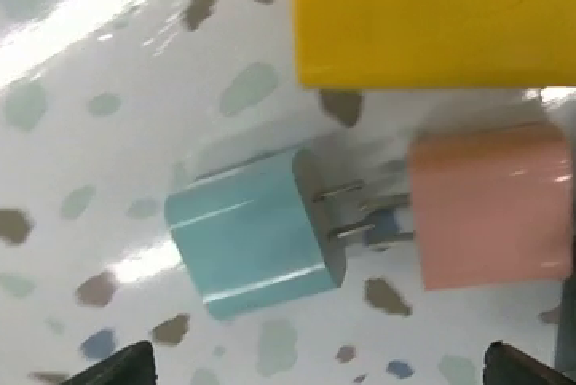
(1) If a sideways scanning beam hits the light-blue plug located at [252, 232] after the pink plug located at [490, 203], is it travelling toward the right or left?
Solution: left
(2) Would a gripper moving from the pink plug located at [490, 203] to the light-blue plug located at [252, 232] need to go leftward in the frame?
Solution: yes
